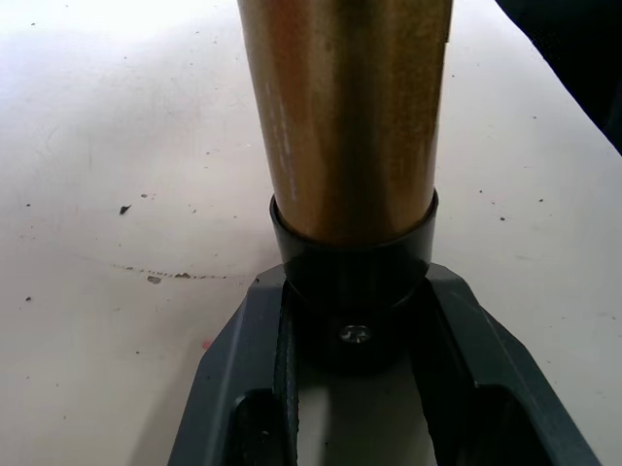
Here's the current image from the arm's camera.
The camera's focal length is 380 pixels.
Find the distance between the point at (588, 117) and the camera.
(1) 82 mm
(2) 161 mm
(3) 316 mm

2

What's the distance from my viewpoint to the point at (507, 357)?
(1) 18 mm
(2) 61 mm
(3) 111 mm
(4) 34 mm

2

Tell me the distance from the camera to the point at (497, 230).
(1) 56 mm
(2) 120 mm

2

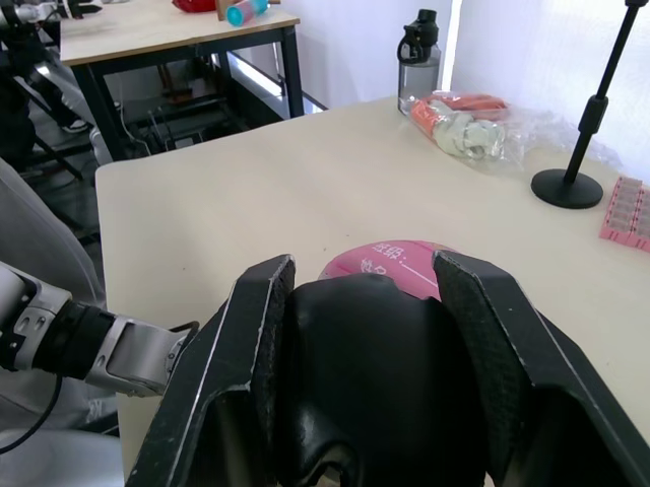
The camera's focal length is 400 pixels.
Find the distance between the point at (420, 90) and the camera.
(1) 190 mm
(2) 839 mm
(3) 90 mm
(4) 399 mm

2

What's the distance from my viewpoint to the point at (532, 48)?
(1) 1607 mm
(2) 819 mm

2

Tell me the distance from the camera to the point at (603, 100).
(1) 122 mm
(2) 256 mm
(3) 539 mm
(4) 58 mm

3

